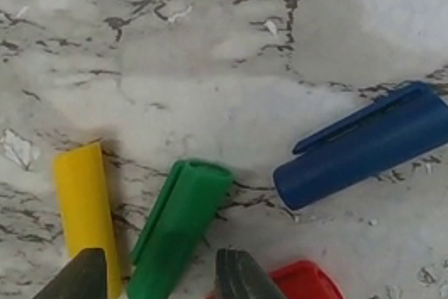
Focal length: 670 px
Q: If the arm adds an item to the left end of the row formed by the red cap at (302, 282) and the yellow cap at (77, 169), which one does it go next to, the yellow cap at (77, 169) or the red cap at (302, 282)?
A: the yellow cap
Q: Scanning the photo bottom row first and moving up, which gets encountered later, the blue cap at (401, 126) or the green cap at (190, 201)?
A: the blue cap
Q: If x increases rightward in the image, is the image x of the blue cap at (401, 126) minus the image x of the green cap at (190, 201) positive or negative?
A: positive
Q: If the wrist camera were rolled a full turn about its viewing axis before the shot, which side of the red cap at (302, 282) would the yellow cap at (77, 169) appear on, left or right?
A: left
Q: Which of the green cap at (190, 201) or the blue cap at (401, 126) could be slid left, as the camera sees it, without getting any closer to the other?
A: the green cap
Q: Suppose the image is mirrored top-to-bottom; is the green cap at (190, 201) then positioned lower in it than the red cap at (302, 282)?
A: yes
